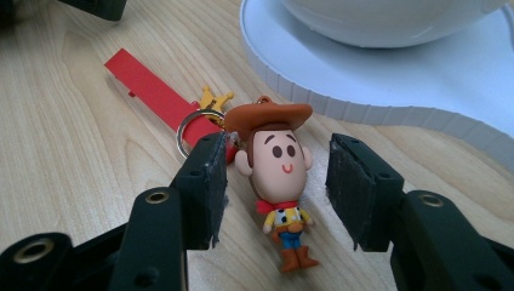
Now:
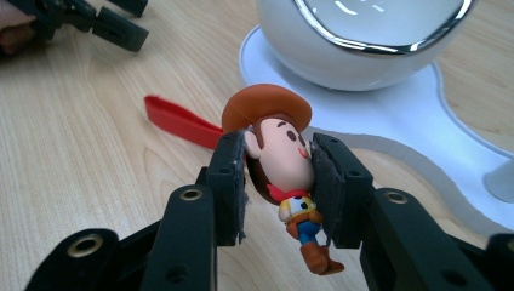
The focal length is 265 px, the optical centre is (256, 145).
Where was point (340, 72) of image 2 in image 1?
[378, 18]
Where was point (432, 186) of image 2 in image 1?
[512, 174]
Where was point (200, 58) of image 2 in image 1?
[193, 23]
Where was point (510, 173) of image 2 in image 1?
out of view
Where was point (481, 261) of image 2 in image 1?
on the gripper
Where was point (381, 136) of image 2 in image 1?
[435, 108]
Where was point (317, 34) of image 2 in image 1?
out of view
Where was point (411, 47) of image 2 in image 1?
out of view
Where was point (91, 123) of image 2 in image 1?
[64, 111]
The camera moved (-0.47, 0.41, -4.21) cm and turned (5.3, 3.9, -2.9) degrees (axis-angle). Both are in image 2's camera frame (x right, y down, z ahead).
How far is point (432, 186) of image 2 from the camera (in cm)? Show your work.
Same point in image 1: (512, 174)
Lens distortion: small
Without the rotation = (512, 174) rotated by (-5.3, -3.9, 2.9) degrees = (481, 209)
Parallax in x = 481 - 432 = 49 px
Pixels from centre = 481 - 256 = 225 px
Depth = (focal length · move right - pixels from centre · move ahead) / parallax = (265 · (-0.47) - 225 · (-4.21)) / 49 = (-124.55 - (-947.25)) / 49 = 822.7 / 49 = 16.8 cm
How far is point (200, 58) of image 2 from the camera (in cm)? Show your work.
Same point in image 1: (193, 23)
Lens distortion: small
Without the rotation = (193, 23) rotated by (-5.3, -3.9, 2.9) degrees = (182, 46)
Parallax in x = 182 - 200 = -18 px
Pixels from centre = 182 - 256 = -74 px
Depth = (focal length · move right - pixels from centre · move ahead) / parallax = (265 · (-0.47) - (-74) · (-4.21)) / (-18) = (-124.55 - 311.54) / (-18) = -436.09 / (-18) = 24.2 cm
